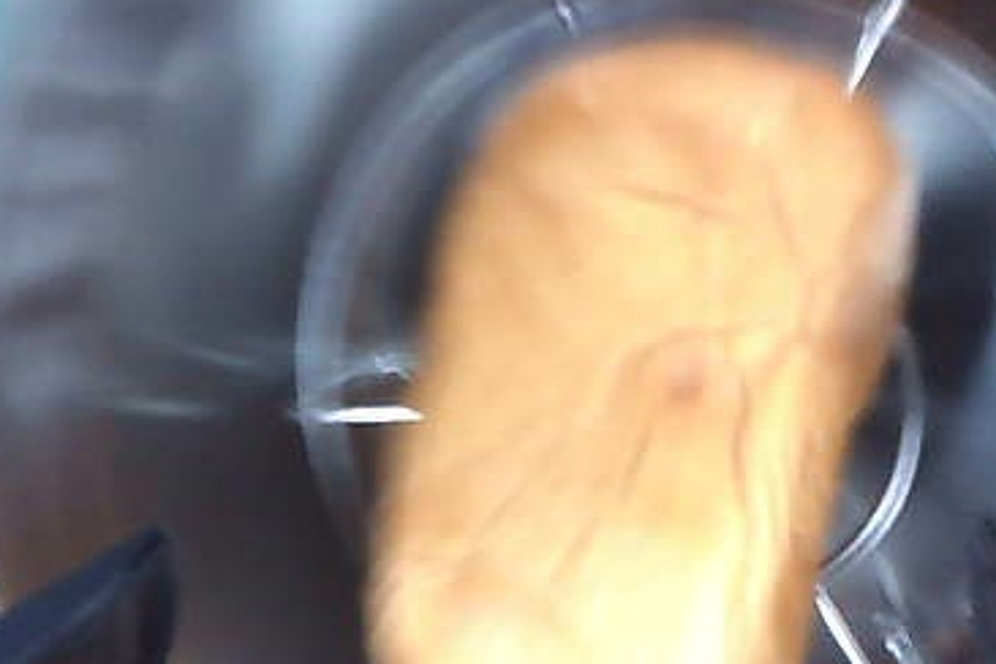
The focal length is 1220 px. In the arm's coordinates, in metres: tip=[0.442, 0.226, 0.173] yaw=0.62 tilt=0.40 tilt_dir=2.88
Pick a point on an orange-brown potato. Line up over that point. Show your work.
Orange-brown potato: at (632, 469)
Where the gripper would land: (615, 527)
Error right in the picture ~ 0.001 m
Error up in the picture ~ 0.007 m
Picture right, in the arm's axes = (cos(yaw), sin(yaw)) = (cos(0.62), sin(0.62)) = (0.814, 0.581)
Picture up, in the arm's axes = (-sin(yaw), cos(yaw)) = (-0.581, 0.814)
Move = error right * picture right + error up * picture up = 0.001 * (0.814, 0.581) + 0.007 * (-0.581, 0.814) = (-0.003, 0.006) m
Goal = tip + move = (0.442, 0.226) + (-0.003, 0.006) = (0.439, 0.232) m
Distance to move = sqrt((-0.003)**2 + 0.006**2) = 0.007 m
Lined up before moving (within 0.02 m)? 0.007 < 0.02, so yes
